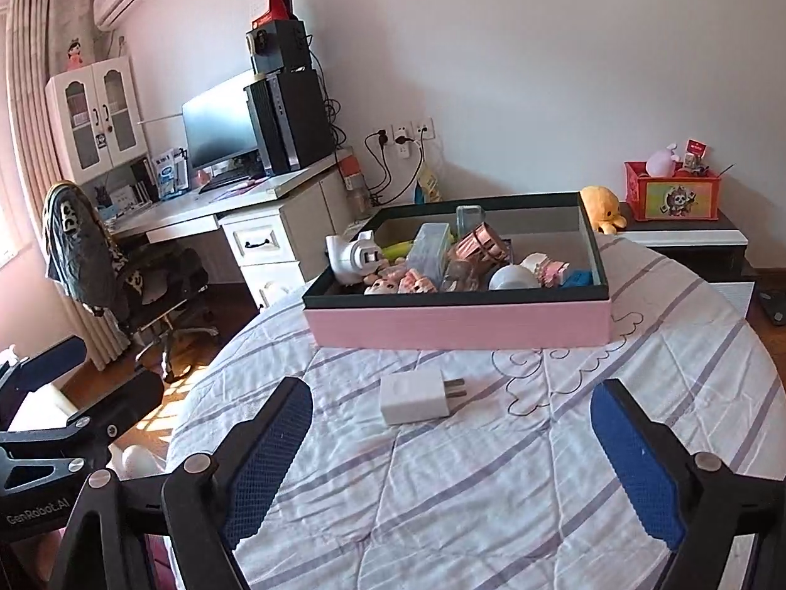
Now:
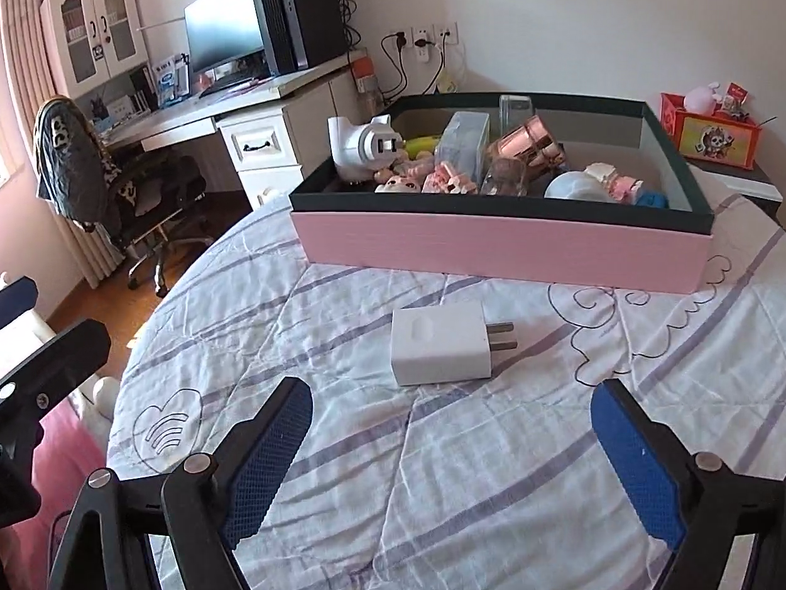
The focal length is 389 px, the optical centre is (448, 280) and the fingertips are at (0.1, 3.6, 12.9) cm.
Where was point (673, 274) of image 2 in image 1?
[588, 333]
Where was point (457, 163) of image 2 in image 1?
[423, 267]
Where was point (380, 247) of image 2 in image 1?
[370, 333]
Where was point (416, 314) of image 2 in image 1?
[396, 378]
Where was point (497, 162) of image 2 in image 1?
[453, 264]
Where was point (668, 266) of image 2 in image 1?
[583, 328]
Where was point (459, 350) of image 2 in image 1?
[426, 398]
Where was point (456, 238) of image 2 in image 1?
[424, 324]
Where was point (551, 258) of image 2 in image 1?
[494, 332]
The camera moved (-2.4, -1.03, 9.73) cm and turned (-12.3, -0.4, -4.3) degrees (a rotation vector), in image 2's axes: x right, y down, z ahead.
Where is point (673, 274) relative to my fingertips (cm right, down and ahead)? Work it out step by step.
In image 1: (588, 333)
Lens distortion: too large to triangulate
Depth by eye ≈ 21.0 cm
Right of the camera ≈ 13.8 cm
Down from the camera ≈ -0.4 cm
From the fingertips = (right, down, depth) - fingertips = (13.8, -0.4, 21.0) - (0.1, 3.6, 12.9) = (13.7, -4.0, 8.1) cm
Between the fingers? no
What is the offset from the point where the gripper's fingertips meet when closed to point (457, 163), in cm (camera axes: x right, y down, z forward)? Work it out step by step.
In image 1: (423, 267)
Lens distortion: small
Without the rotation = (423, 267) rotated by (12.3, 0.4, 4.3) degrees = (429, 180)
Shift in x = 429 - 457 = -28 px
Pixels from centre = 429 - 448 = -19 px
Depth = (focal length × move right - pixels from centre × move ahead) / shift = (389 × (-2.4) - (-19) × 9.73) / (-28) = (-933.6 - (-184.87)) / (-28) = -748.73 / (-28) = 26.7 cm
Right of the camera ≈ 0.6 cm
Down from the camera ≈ -8.3 cm
From the fingertips = (right, down, depth) - fingertips = (0.6, -8.3, 26.7) - (0.1, 3.6, 12.9) = (0.5, -11.9, 13.8) cm
Between the fingers? no
